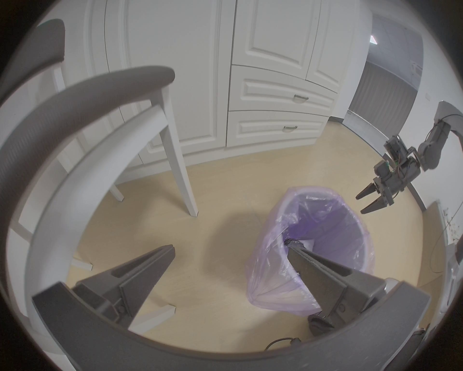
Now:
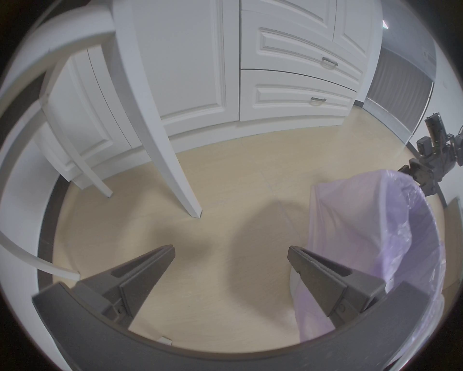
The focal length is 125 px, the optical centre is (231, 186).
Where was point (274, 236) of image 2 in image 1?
[247, 229]
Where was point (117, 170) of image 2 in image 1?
[127, 179]
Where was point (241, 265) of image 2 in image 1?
[224, 247]
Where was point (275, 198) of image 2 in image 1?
[249, 204]
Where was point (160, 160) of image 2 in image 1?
[180, 181]
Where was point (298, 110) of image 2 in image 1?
[273, 137]
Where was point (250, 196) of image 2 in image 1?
[231, 203]
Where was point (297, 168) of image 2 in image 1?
[268, 183]
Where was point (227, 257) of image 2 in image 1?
[215, 242]
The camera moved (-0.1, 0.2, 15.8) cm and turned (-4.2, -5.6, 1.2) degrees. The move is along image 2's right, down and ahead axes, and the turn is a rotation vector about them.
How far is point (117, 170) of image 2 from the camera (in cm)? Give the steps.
Same point in image 1: (127, 179)
Lens distortion: too large to triangulate
Estimated depth ≈ 40.7 cm
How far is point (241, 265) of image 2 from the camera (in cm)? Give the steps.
Same point in image 1: (224, 247)
Lens distortion: too large to triangulate
Estimated depth ≈ 24.5 cm
